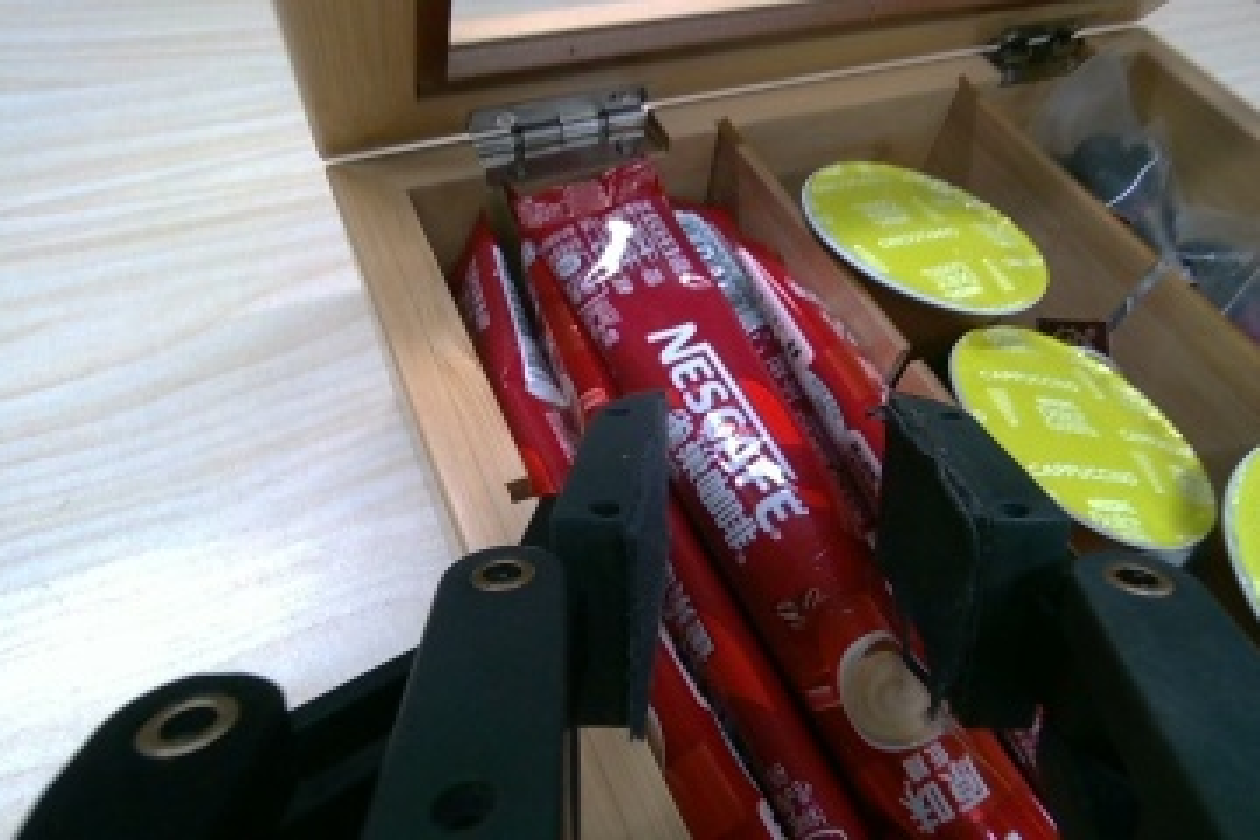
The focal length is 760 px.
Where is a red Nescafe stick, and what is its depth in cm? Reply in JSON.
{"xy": [596, 222], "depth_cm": 13.9}
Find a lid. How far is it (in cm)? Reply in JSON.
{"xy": [400, 61], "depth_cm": 11.9}
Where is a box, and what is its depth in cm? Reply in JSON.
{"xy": [789, 85], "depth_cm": 17.4}
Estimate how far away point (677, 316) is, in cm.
12.3
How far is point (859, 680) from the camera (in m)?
0.093
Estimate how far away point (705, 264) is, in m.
0.135
